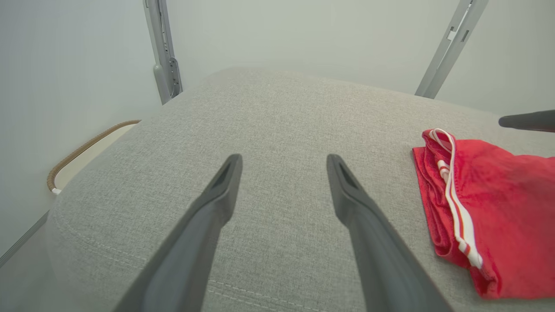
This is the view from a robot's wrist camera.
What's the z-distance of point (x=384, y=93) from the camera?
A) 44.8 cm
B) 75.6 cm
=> A) 44.8 cm
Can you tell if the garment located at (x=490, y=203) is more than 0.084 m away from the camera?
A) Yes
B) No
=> A) Yes
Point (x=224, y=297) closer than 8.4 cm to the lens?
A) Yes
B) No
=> B) No
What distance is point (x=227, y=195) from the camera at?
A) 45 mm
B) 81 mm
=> B) 81 mm
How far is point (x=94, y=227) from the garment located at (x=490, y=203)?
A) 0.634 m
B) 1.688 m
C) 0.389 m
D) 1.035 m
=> C) 0.389 m
